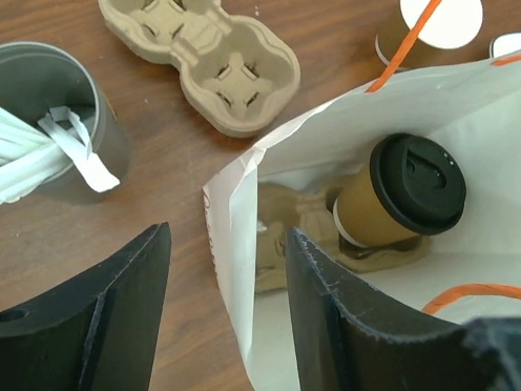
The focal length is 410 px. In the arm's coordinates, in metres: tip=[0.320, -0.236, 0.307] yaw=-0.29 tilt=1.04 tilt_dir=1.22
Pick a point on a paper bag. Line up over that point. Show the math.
Paper bag: pixel (505, 120)
Where the gripper would land: (206, 240)
Error right in the picture ≈ 0.212 m
Error up in the picture ≈ 0.085 m
Picture right, in the arm's axes = (cos(yaw), sin(yaw)) = (cos(-0.29), sin(-0.29)) = (0.958, -0.286)
Picture up, in the arm's axes = (-sin(yaw), cos(yaw)) = (0.286, 0.958)
Move = error right · picture right + error up · picture up = 0.212 · (0.958, -0.286) + 0.085 · (0.286, 0.958) = (0.227, 0.021) m
Target = tip + move = (0.320, -0.236) + (0.227, 0.021) = (0.547, -0.215) m
Length of the move = √(0.227² + 0.021²) = 0.228 m
Already lined up (within 0.02 m)? 0.228 ≥ 0.02, so no
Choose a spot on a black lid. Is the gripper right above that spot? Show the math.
Black lid: pixel (416, 177)
Where the gripper would land: (206, 240)
Error right in the picture ≈ 0.163 m
Error up in the picture ≈ 0.050 m
Picture right, in the arm's axes = (cos(yaw), sin(yaw)) = (cos(-0.29), sin(-0.29)) = (0.958, -0.286)
Picture up, in the arm's axes = (-sin(yaw), cos(yaw)) = (0.286, 0.958)
Move = error right · picture right + error up · picture up = 0.163 · (0.958, -0.286) + 0.050 · (0.286, 0.958) = (0.170, 0.001) m
Target = tip + move = (0.320, -0.236) + (0.170, 0.001) = (0.490, -0.235) m
Length of the move = √(0.170² + 0.001²) = 0.170 m
Lined up (within 0.02 m)? 0.170 ≥ 0.02, so no
